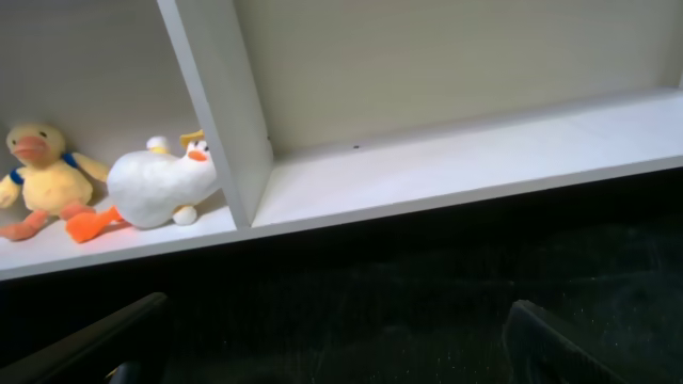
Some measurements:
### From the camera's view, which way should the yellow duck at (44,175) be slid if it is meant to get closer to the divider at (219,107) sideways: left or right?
Right.

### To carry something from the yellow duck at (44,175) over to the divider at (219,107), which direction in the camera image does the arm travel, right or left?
Right.

